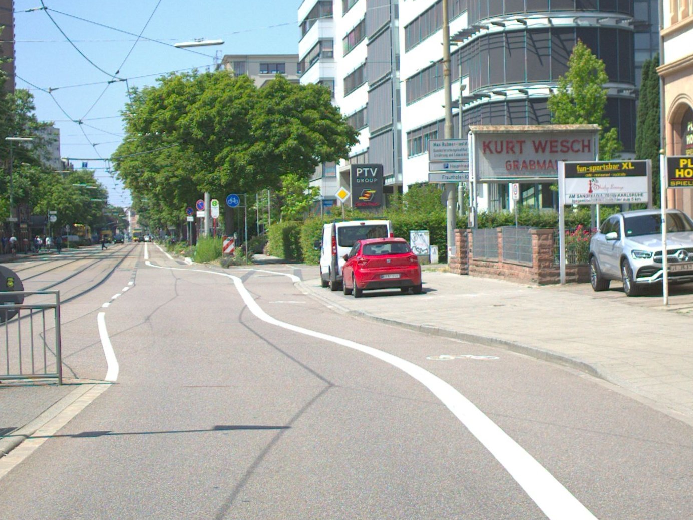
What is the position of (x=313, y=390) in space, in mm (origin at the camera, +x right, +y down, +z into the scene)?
(-318, 1254, 16642)

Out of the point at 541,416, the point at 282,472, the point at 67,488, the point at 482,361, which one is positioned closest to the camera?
the point at 67,488

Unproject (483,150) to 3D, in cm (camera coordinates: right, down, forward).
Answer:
(474, -376, 5937)

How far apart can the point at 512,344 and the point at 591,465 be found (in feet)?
40.4

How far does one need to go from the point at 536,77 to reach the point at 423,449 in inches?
2575

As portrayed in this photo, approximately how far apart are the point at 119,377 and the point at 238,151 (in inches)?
2438

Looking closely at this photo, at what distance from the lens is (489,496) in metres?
9.85

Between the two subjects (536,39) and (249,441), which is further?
(536,39)

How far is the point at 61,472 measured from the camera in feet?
35.4

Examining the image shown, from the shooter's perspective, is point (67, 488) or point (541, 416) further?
point (541, 416)

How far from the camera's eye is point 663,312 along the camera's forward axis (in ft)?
90.0

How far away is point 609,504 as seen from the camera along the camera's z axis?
9503mm

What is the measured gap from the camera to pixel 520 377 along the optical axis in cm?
1836

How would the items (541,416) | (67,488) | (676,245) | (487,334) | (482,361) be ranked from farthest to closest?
(676,245), (487,334), (482,361), (541,416), (67,488)

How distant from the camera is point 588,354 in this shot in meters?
20.4

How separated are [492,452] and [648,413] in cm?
320

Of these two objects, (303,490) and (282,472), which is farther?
(282,472)

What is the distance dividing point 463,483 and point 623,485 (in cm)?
96

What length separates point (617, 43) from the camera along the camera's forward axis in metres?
76.0

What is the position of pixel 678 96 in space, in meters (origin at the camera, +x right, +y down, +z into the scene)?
(7.85, -3.83, 40.53)

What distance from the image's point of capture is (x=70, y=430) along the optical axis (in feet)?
43.0

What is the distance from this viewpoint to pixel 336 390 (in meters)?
16.6

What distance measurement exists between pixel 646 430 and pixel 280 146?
66.7 m
